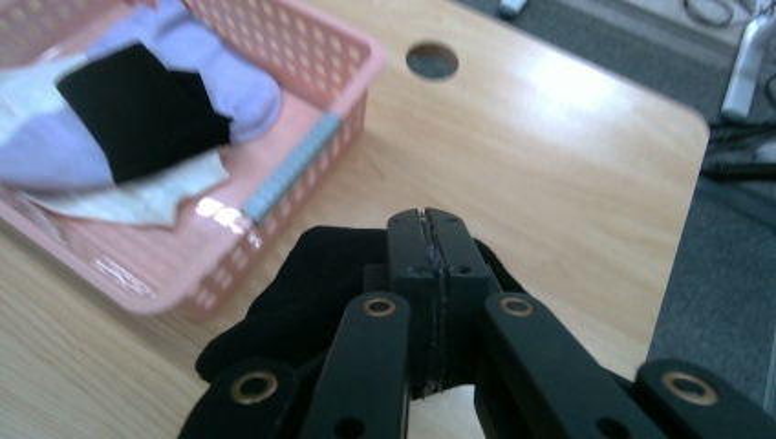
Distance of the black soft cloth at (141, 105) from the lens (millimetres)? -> Approximately 293 millimetres
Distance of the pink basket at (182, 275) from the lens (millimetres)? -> Approximately 188 millimetres
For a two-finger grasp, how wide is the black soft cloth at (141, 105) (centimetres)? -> Approximately 9 centimetres
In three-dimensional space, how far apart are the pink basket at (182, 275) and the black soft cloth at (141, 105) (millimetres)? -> Approximately 176 millimetres
